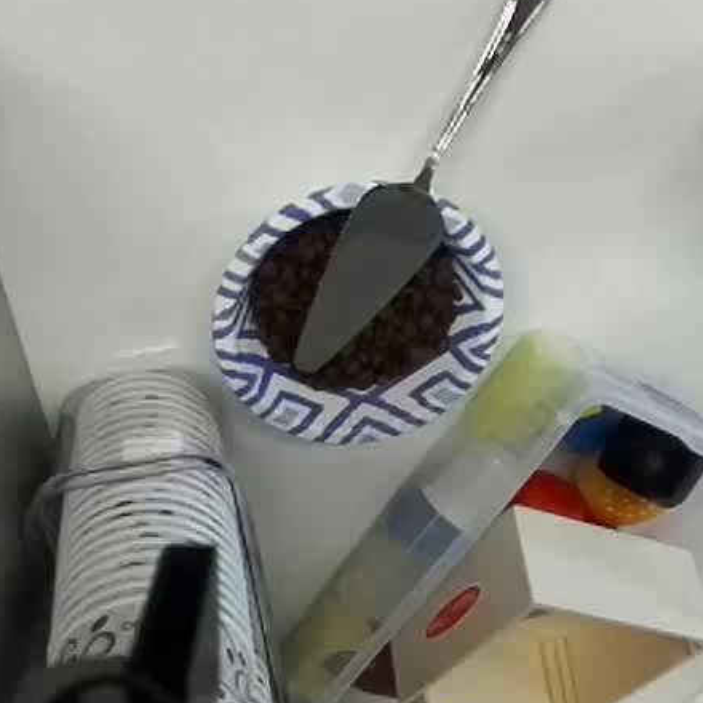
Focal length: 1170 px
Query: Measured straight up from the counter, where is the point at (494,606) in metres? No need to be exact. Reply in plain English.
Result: Measured up from the counter, the point at (494,606) is at 0.08 m.
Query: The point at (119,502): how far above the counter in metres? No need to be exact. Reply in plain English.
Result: Relative to the counter, the height of the point at (119,502) is 0.12 m.
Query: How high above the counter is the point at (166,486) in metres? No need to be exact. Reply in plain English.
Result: The point at (166,486) is 0.11 m above the counter.
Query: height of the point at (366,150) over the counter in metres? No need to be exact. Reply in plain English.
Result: Measured up from the counter, the point at (366,150) is at 0.00 m.
